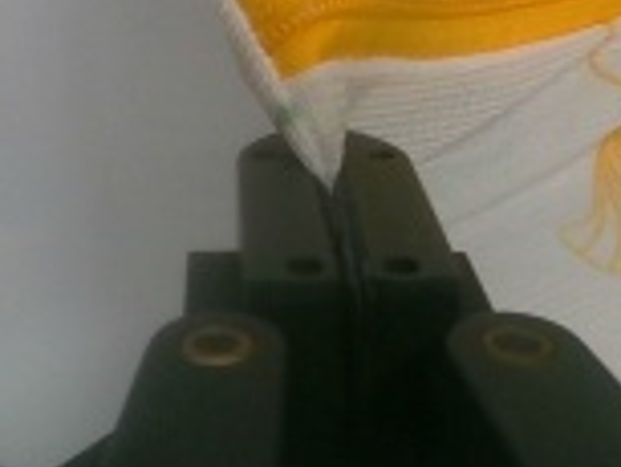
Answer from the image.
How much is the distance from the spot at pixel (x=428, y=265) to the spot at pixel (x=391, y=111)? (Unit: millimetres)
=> The distance is about 81 mm.
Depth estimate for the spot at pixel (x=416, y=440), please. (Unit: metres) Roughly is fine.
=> 0.08 m or so.
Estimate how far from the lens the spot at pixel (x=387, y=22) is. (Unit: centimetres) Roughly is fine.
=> I'd say 16 cm.
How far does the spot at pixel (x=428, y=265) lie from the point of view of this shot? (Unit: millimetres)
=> 85 mm.
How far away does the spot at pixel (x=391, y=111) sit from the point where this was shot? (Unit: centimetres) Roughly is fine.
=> Looks like 16 cm.
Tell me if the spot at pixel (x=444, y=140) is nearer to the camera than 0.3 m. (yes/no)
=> yes
